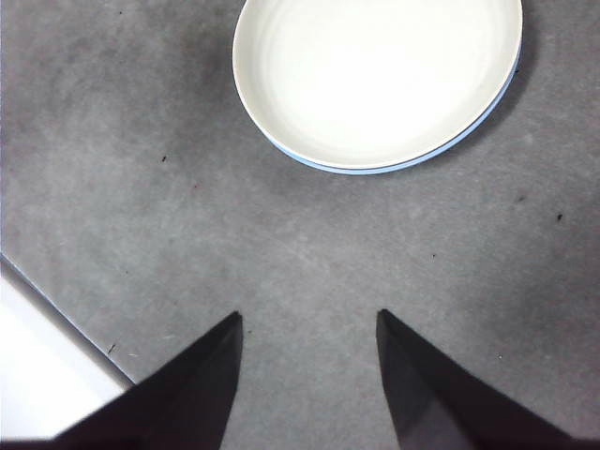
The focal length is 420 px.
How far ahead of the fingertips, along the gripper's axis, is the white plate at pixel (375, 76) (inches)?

Something like 9.1 inches.

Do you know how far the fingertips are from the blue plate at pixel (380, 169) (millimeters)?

185 millimeters, roughly.

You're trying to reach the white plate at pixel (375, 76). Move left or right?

My answer: right.

